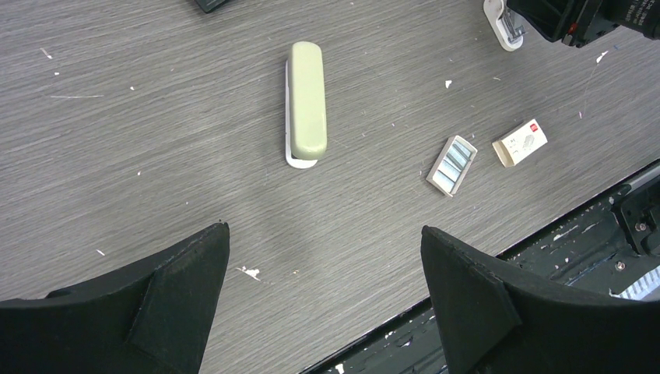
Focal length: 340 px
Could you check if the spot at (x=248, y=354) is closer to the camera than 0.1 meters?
No
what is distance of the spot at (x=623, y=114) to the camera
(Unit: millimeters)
425 millimeters
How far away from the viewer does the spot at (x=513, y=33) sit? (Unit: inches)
14.7 inches
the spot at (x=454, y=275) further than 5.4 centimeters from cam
Yes
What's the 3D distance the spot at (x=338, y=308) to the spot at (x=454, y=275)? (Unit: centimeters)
22.3 centimeters
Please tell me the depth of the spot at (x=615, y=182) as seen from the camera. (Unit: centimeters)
41.2 centimeters
